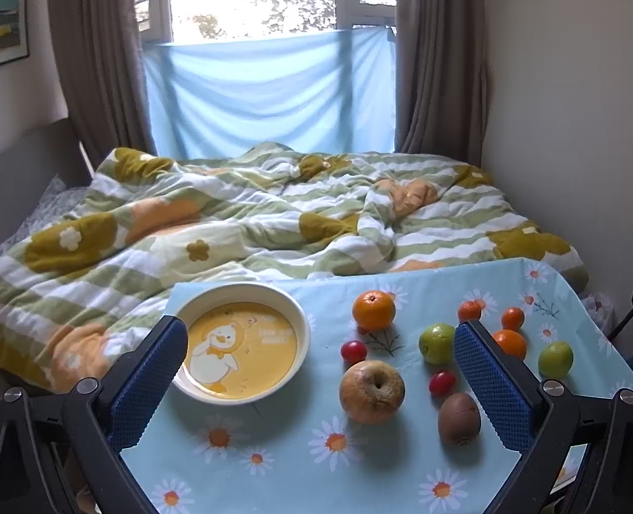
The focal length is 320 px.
Say the depth of the spot at (199, 87).
a) 32.7 cm
b) 66.8 cm
c) 279.3 cm
d) 136.6 cm
d) 136.6 cm
Say the depth of the spot at (497, 186).
a) 243.9 cm
b) 128.4 cm
b) 128.4 cm
Say the depth of the spot at (411, 314).
a) 24.3 cm
b) 13.1 cm
c) 82.7 cm
d) 44.8 cm
d) 44.8 cm
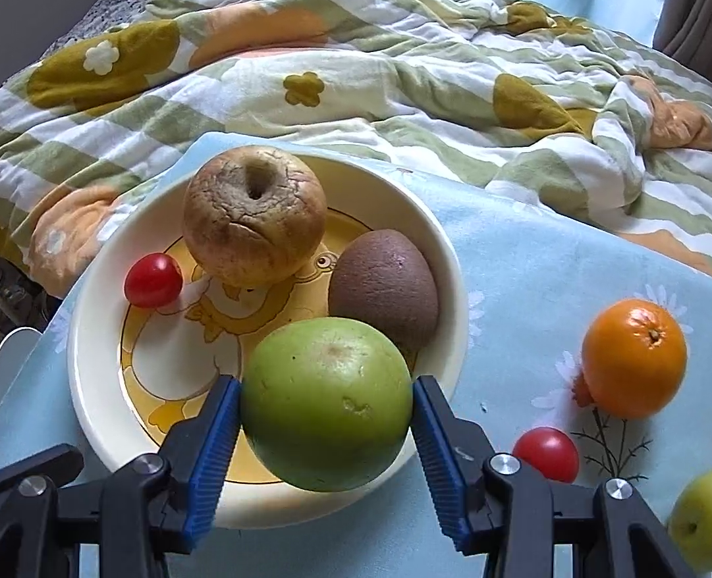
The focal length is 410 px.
Say the depth of the spot at (109, 70).
a) 110.9 cm
b) 59.3 cm
b) 59.3 cm
Say the depth of the spot at (103, 496).
a) 5.8 cm
b) 26.7 cm
c) 2.7 cm
d) 12.5 cm
a) 5.8 cm
Say the depth of the spot at (652, 346).
a) 14.4 cm
b) 10.0 cm
a) 14.4 cm
